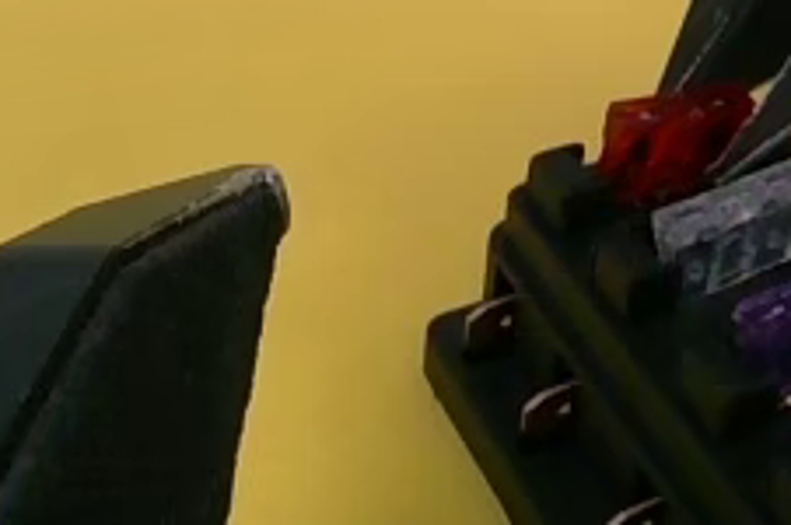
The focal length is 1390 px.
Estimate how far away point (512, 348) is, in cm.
16.7
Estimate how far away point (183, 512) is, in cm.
8.2
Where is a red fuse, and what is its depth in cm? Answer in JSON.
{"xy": [663, 141], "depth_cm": 15.6}
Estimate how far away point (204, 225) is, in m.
0.09
